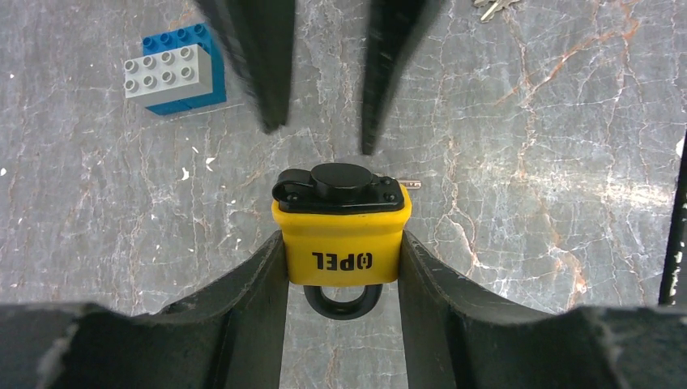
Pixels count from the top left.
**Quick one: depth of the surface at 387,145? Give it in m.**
0.262 meters.

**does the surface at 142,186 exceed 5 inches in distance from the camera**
Yes.

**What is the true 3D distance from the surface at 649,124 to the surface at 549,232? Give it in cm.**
9.5 centimeters.

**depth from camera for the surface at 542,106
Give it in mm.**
242 millimeters.

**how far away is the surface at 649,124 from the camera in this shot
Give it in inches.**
8.9 inches.

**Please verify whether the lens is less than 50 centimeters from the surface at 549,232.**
Yes.

